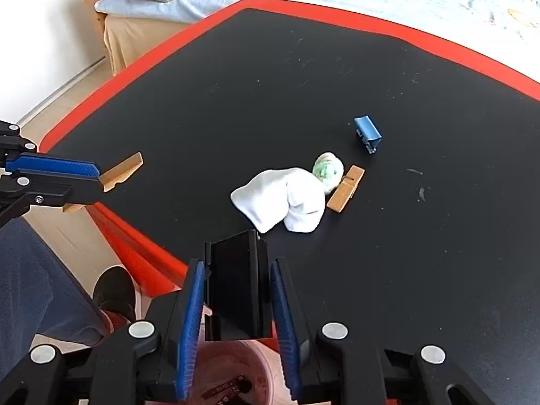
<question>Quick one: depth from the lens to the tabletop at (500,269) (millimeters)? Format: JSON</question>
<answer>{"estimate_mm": 194}</answer>
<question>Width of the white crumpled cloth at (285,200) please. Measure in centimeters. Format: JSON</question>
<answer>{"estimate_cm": 4.0}</answer>
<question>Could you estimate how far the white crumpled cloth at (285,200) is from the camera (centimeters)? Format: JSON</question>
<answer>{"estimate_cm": 23.0}</answer>
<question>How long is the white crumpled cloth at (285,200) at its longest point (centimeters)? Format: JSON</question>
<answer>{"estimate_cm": 6.8}</answer>
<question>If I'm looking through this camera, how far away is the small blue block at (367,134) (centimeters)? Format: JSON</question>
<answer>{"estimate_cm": 27.9}</answer>
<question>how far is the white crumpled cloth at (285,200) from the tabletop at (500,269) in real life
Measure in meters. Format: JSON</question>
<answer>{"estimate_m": 0.192}</answer>
